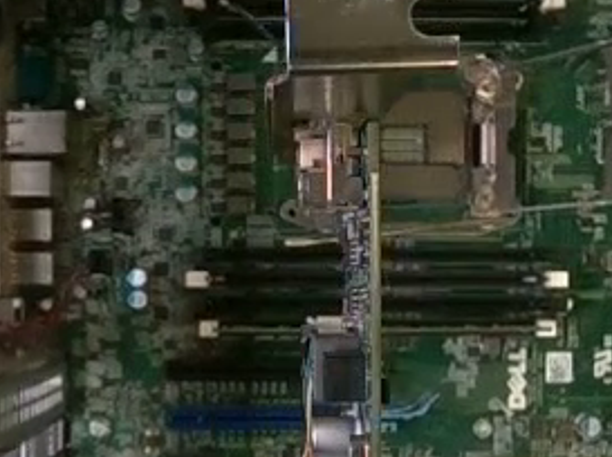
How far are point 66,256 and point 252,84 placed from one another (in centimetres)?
10.7

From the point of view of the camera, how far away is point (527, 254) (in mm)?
377

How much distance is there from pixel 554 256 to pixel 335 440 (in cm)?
25.2

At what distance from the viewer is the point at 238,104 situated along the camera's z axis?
37.6 centimetres

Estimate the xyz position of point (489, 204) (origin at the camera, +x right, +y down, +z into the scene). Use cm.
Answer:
(7.6, -0.9, 37.5)

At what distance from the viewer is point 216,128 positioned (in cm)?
38.0

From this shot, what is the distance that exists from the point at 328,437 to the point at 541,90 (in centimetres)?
27.0

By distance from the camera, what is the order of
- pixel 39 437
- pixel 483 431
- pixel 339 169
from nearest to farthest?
pixel 339 169, pixel 39 437, pixel 483 431

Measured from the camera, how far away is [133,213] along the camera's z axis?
0.377 metres

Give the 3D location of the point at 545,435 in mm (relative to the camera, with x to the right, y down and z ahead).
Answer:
(102, 89, 375)

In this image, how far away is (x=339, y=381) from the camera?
0.490 ft

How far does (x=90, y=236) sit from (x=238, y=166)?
2.74 inches

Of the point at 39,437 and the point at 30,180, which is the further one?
the point at 30,180

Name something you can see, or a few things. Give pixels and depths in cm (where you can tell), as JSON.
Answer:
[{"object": "motherboard", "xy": [579, 352], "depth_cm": 37.8}, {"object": "gpu", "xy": [359, 332]}]

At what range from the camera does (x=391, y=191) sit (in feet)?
1.240

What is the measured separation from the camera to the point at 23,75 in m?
0.368

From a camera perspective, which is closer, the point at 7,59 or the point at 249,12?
the point at 7,59

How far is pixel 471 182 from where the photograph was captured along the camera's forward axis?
0.379m
